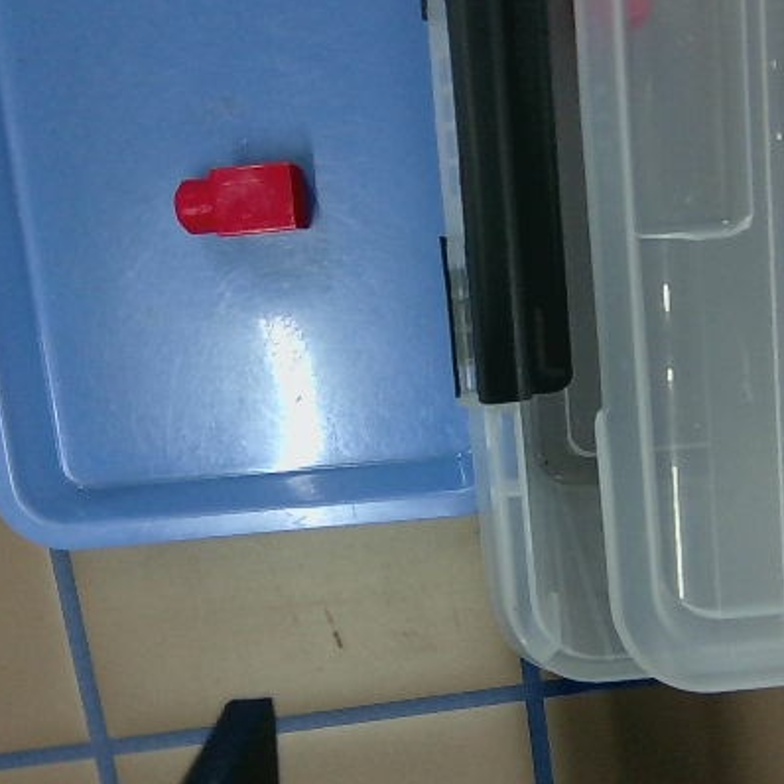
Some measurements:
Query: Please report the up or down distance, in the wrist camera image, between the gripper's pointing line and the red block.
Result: 0.112 metres up
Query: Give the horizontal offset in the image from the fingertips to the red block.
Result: 0.127 metres to the left
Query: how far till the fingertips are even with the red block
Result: 0.281 metres
